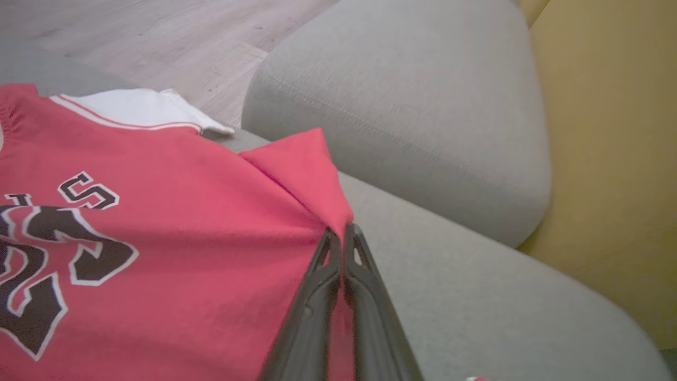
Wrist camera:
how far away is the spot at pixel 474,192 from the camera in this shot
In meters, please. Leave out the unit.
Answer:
0.430
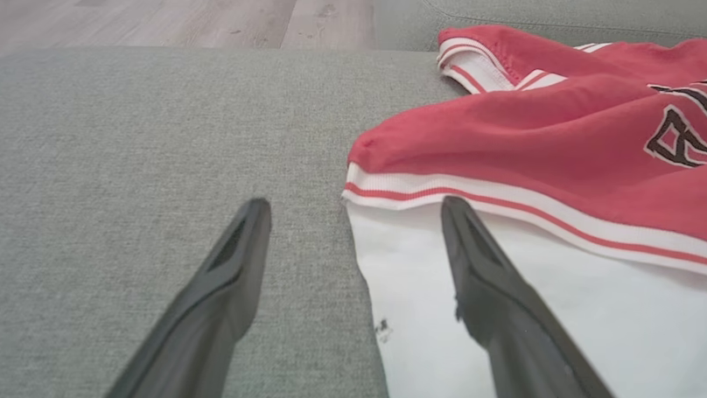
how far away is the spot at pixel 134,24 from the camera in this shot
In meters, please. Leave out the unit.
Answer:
1.267
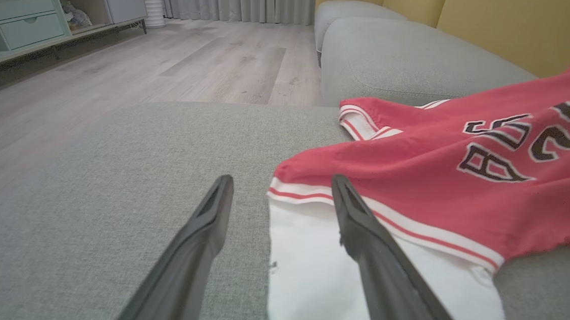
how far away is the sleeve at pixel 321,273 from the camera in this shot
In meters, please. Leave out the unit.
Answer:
0.151
